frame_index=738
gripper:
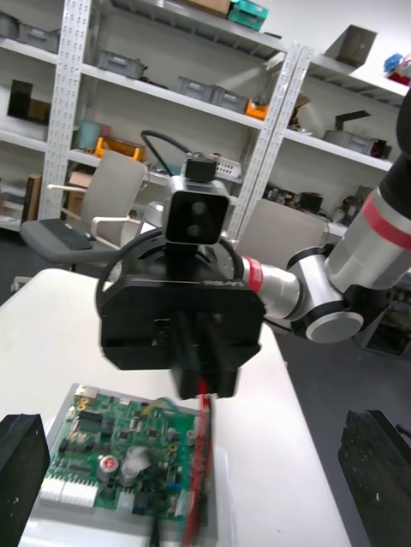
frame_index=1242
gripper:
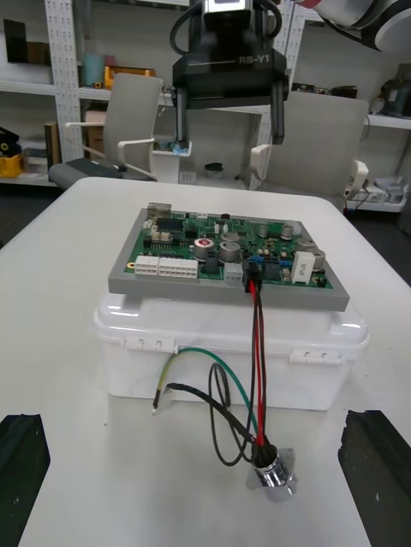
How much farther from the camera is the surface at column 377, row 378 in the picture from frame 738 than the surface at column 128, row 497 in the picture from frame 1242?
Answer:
215 centimeters
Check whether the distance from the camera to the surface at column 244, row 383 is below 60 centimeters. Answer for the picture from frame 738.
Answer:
no
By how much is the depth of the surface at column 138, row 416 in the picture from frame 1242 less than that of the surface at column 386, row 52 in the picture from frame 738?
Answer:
209 centimeters
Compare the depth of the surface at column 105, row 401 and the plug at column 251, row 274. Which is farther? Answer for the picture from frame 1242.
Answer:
the surface at column 105, row 401
